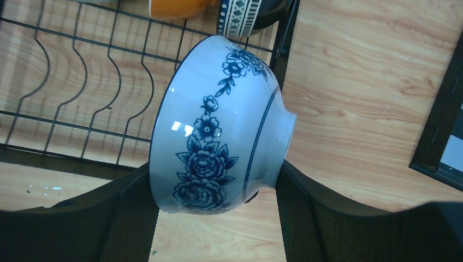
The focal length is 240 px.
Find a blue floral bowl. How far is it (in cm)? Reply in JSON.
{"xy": [222, 132], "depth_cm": 10.2}
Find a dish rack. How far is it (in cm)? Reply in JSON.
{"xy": [92, 57], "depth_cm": 26.3}
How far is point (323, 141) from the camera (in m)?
0.304
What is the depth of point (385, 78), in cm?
31.5
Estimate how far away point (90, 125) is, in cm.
26.3
